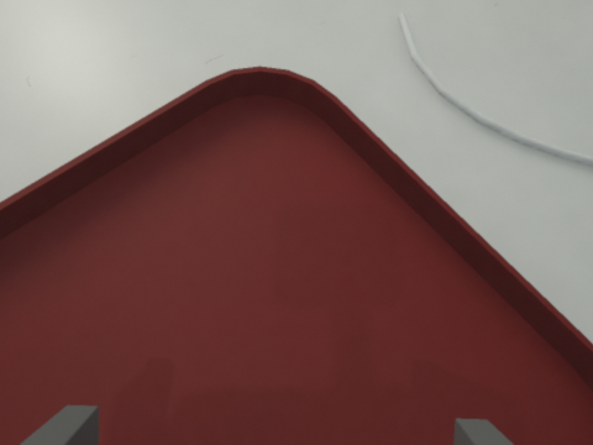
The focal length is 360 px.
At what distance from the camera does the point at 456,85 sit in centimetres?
21.9

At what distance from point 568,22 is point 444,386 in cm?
25.5

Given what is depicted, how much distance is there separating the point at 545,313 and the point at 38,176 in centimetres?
23.2

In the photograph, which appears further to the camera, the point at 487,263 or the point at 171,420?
the point at 487,263

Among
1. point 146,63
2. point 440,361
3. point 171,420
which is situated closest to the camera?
point 171,420

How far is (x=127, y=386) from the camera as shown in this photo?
0.451 feet

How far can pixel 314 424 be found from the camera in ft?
0.470

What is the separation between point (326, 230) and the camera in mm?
172

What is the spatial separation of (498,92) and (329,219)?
0.452 feet

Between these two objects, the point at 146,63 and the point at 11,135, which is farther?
the point at 146,63

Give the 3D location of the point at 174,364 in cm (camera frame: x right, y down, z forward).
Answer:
(-4.9, 5.6, 14.3)

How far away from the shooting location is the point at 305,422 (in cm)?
14.3

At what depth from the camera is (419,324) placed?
6.44 inches

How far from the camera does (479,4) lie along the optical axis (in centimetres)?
24.7

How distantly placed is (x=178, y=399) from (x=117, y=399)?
0.023 meters

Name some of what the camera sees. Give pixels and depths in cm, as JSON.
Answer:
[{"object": "tray", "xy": [237, 298], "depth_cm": 15.5}]

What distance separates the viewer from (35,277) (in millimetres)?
145

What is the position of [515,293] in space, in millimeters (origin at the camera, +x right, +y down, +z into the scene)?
(96, 31, 165)
